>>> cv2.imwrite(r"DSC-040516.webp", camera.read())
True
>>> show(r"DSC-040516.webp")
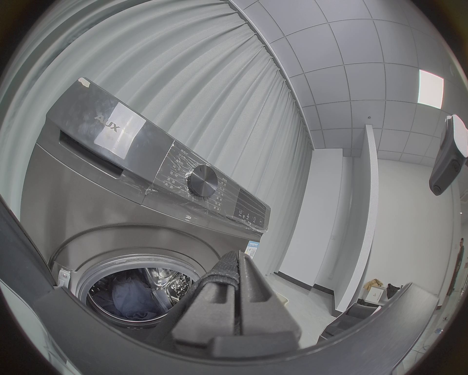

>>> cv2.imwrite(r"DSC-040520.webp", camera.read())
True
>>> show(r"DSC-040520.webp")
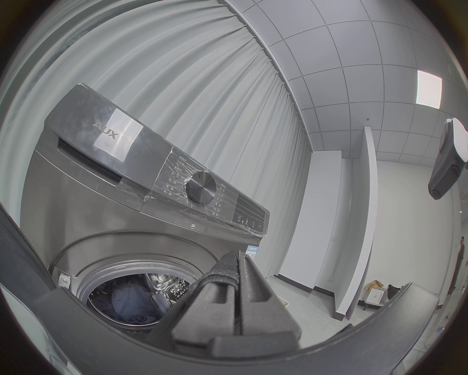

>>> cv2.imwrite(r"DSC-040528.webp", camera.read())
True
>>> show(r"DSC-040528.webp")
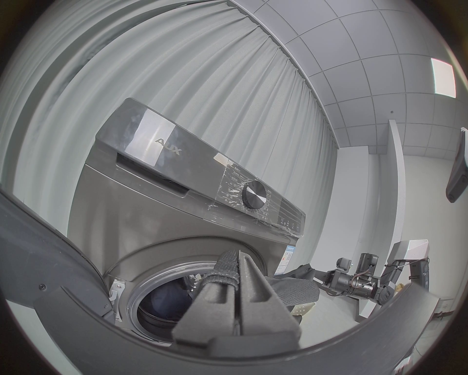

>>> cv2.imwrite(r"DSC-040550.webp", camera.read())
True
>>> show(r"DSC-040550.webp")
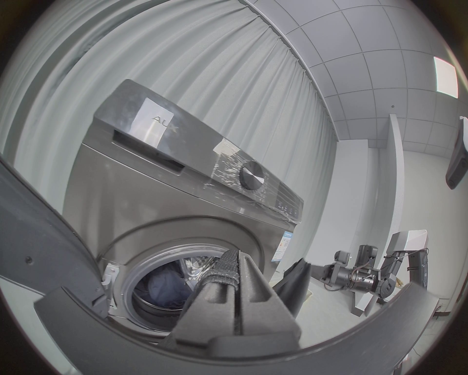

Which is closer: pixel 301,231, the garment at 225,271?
garment at 225,271
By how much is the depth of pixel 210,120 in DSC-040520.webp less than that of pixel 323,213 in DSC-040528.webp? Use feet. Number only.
3.7
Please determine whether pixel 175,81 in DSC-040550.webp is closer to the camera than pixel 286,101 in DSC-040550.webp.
Yes
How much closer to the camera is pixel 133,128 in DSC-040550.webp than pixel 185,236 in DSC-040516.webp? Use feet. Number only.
0.3
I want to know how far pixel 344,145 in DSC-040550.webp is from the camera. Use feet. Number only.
7.3
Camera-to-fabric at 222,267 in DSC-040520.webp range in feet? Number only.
0.2
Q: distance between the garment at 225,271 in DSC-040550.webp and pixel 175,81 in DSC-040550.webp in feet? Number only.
3.0
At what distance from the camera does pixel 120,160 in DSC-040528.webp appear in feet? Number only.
0.5
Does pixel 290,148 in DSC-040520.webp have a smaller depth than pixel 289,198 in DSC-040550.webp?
No
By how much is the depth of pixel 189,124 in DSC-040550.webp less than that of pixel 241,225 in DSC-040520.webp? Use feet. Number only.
0.4
